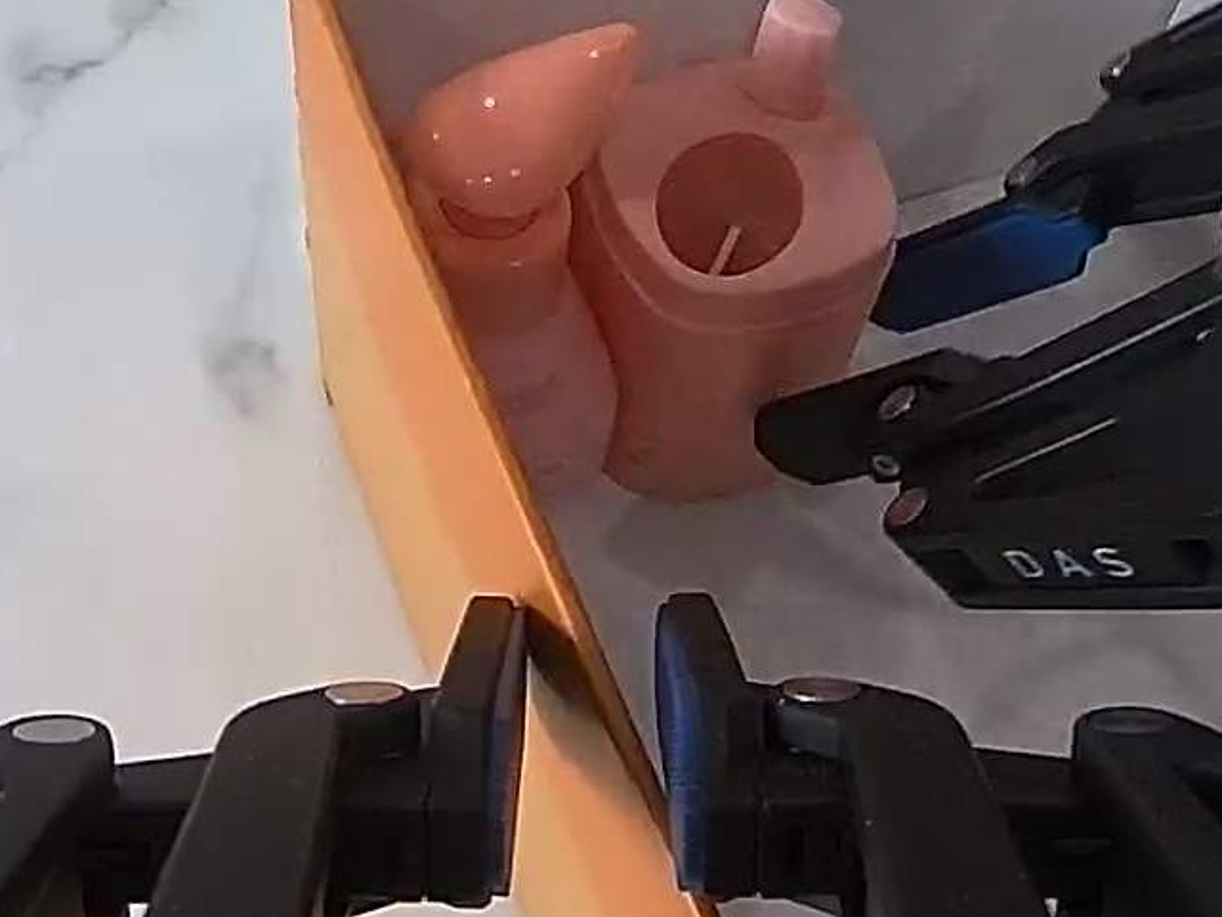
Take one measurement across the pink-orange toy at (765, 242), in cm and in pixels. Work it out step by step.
Real size ≈ 5.4 cm
Edge pixels: (579, 272), (894, 223)
Apparent size = √((894 − 579)² + (272 − 223)²) = 319 px
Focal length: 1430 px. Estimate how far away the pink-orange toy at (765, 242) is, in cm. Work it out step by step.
Distance = focal length × real size / apparent size = 1430 × 5.4 / 319 = 24.2 cm
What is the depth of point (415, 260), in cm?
16.7
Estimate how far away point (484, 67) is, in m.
0.214
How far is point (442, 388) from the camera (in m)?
0.172
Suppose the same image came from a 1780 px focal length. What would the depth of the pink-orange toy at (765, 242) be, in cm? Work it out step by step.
Distance = focal length × real size / apparent size = 1780 × 5.4 / 319 = 30.1 cm
